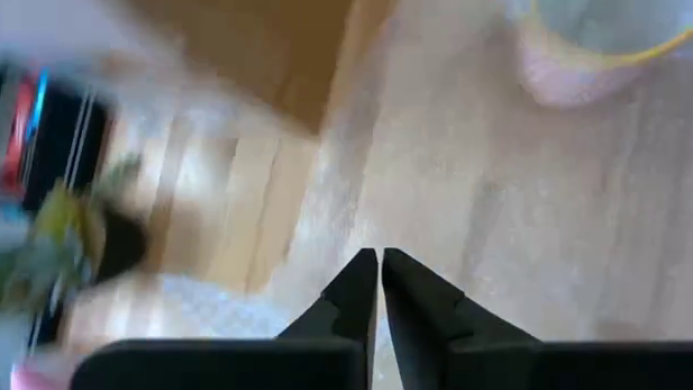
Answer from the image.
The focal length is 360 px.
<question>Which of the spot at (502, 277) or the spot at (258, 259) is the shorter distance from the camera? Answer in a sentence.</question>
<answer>The spot at (502, 277) and the spot at (258, 259) differ in depth, and the closer of them is the spot at (502, 277).</answer>
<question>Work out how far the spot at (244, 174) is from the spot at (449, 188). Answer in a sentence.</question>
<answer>The Euclidean distance from the spot at (244, 174) to the spot at (449, 188) measures 200 mm.</answer>
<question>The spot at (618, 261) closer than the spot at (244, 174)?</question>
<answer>yes</answer>
